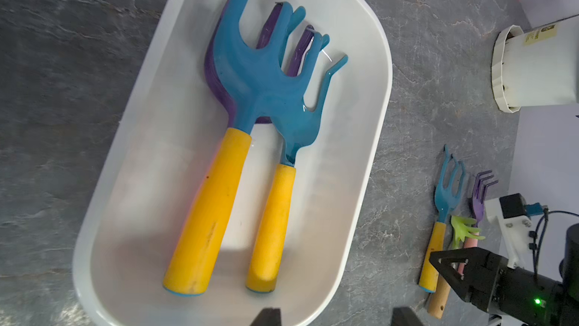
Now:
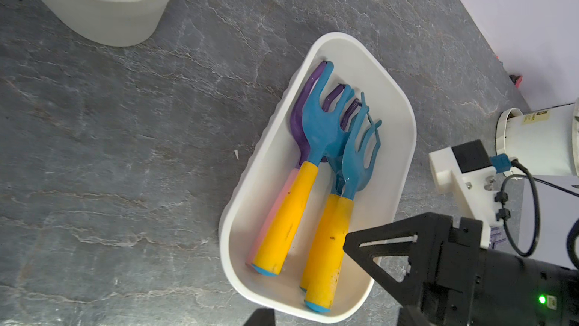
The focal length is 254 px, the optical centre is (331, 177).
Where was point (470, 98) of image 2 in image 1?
[463, 16]
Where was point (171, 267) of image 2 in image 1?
[50, 302]
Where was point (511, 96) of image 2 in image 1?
[511, 10]
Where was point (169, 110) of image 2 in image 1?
out of view
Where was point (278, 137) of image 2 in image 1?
[191, 94]
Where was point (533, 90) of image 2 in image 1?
[536, 1]
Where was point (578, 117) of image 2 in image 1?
out of view
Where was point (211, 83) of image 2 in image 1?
[47, 13]
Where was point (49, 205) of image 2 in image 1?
out of view
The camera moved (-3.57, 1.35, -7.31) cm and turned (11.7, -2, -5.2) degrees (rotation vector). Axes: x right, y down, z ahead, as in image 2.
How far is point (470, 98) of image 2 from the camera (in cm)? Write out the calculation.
In image 1: (463, 16)
Lens distortion: small, but non-square pixels can throw off triangulation
Depth ≈ 52.6 cm
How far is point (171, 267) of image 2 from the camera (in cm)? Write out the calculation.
In image 1: (50, 302)
Lens distortion: small, but non-square pixels can throw off triangulation
Depth ≈ 21.7 cm
